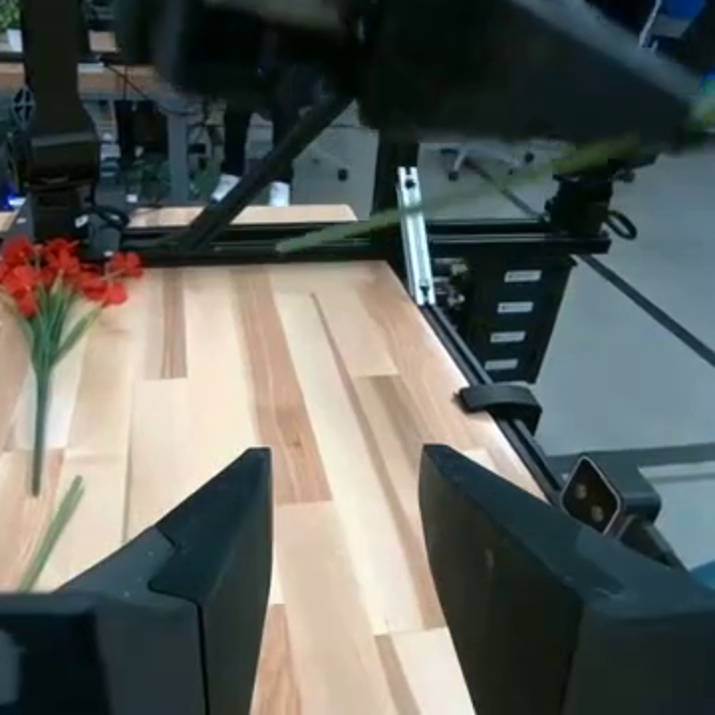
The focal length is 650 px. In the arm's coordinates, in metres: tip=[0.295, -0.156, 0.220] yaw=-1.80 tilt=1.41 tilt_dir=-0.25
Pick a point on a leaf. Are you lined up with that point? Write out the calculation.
Leaf: pixel (72, 497)
Going straight down, the gripper lands: below the image
Error right in the image ~ -0.137 m
Error up in the image ~ 0.232 m
Image right, in the arm's axes = (cos(yaw), sin(yaw)) = (cos(-1.80), sin(-1.80)) = (-0.227, -0.974)
Image up, in the arm's axes = (-sin(yaw), cos(yaw)) = (0.974, -0.227)
Move = error right * image right + error up * image up = -0.137 * (-0.227, -0.974) + 0.232 * (0.974, -0.227) = (0.257, 0.081) m
New position = tip + move = (0.295, -0.156) + (0.257, 0.081) = (0.552, -0.075) m
Length of the move = sqrt(0.257**2 + 0.081**2) = 0.269 m
Lined up (within 0.02 m)? 0.269 >= 0.02, so no
